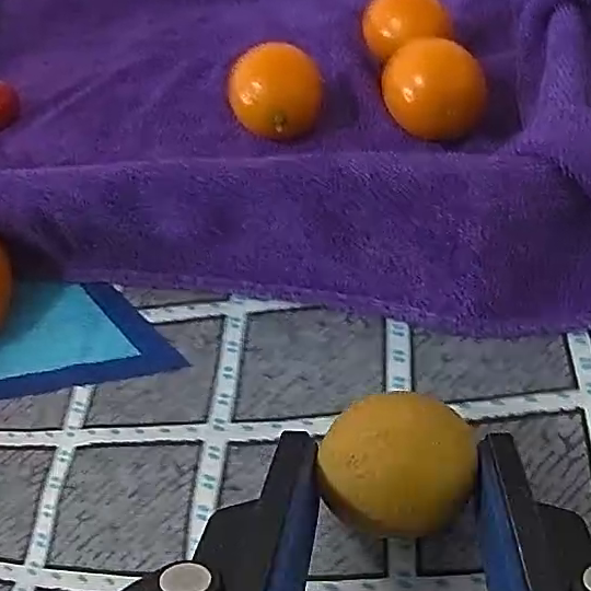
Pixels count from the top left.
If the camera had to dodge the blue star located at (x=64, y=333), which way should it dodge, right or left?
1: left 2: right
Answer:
2: right
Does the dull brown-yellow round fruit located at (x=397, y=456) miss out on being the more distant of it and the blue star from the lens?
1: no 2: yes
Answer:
2: yes
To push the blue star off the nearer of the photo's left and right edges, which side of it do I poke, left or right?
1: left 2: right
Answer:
2: right
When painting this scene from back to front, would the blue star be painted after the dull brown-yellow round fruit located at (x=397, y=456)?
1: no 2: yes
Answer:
1: no
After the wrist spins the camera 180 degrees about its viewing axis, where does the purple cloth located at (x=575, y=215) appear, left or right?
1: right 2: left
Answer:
2: left
